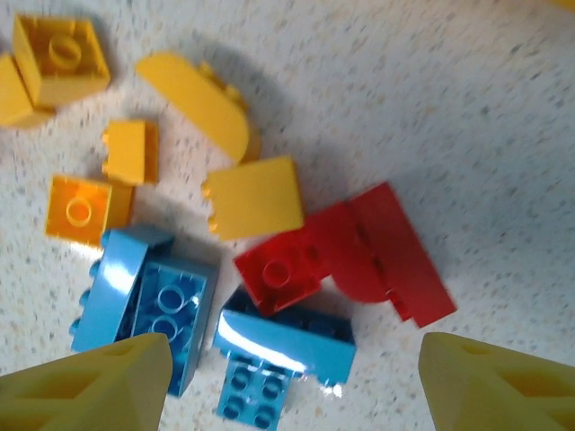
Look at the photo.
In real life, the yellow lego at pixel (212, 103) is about 2.4 inches long.
